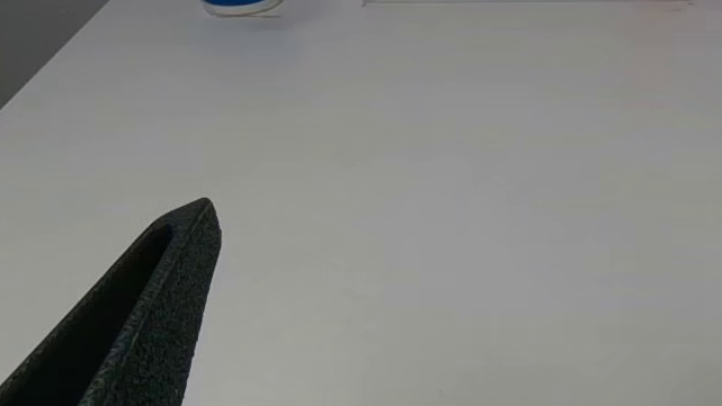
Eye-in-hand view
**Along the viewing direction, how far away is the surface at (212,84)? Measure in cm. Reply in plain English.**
Along the camera's viewing axis, the surface at (212,84) is 46.2cm out.

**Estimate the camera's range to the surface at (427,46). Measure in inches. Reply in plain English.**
The surface at (427,46) lies at roughly 18.6in from the camera.

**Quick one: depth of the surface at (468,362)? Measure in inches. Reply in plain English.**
From the viewpoint of this photo, the surface at (468,362) is 10.5in away.

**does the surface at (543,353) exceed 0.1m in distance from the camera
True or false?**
True.

